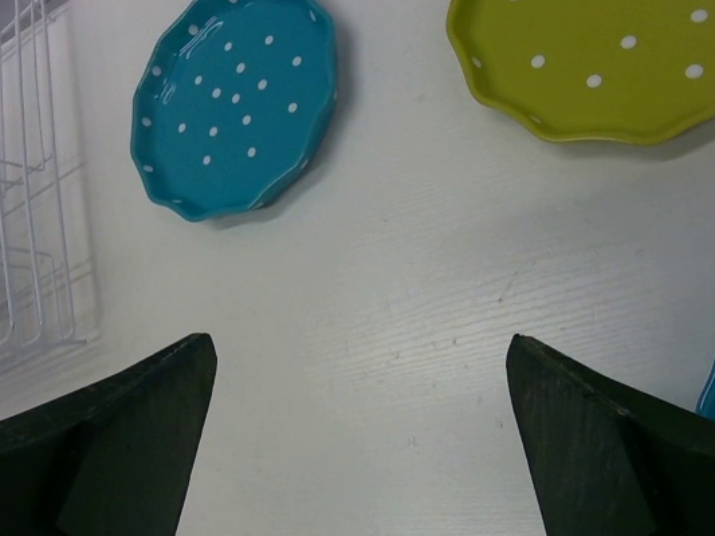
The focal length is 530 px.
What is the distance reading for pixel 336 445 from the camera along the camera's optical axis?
0.328 m

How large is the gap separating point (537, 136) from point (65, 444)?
0.866ft

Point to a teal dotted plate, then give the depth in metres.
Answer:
(235, 94), 0.408 metres

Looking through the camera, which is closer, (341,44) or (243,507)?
(243,507)

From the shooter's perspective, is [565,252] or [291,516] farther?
[291,516]

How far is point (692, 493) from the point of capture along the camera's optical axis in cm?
6.4

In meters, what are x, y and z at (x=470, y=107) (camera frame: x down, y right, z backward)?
(-0.099, 0.069, -0.326)

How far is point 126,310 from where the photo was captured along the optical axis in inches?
17.14

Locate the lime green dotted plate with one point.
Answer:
(631, 40)

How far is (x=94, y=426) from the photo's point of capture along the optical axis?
0.276ft

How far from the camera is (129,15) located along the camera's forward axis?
1.652ft

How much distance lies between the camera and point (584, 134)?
10.71 inches

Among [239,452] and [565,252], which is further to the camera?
[239,452]

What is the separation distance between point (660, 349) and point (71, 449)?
263 mm

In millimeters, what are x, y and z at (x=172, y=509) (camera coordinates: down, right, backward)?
(54, -41, -117)

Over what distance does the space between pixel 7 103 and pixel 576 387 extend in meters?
0.674

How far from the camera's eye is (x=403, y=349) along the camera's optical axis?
1.045 ft

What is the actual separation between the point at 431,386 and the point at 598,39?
0.706ft

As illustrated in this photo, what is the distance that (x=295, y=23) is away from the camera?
15.38 inches
